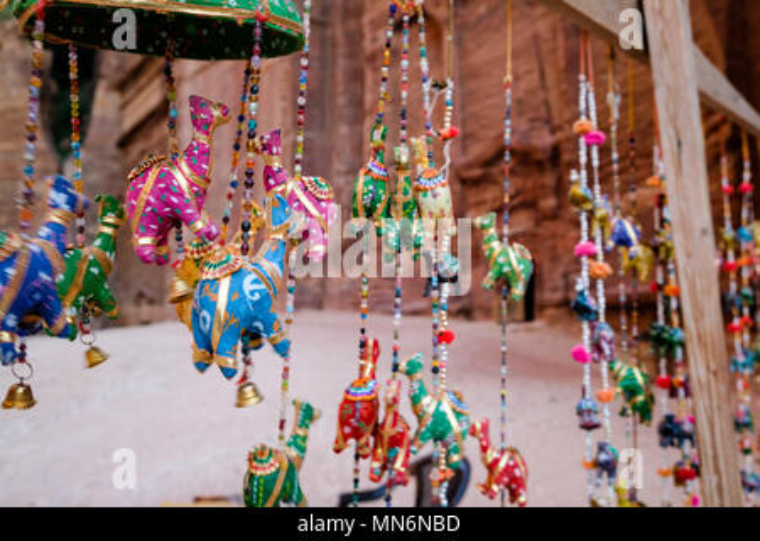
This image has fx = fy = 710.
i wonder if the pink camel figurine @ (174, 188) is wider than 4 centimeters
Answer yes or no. yes
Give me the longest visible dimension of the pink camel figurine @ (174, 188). about 9.6 centimeters
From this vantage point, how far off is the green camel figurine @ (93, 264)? about 39.2 centimeters
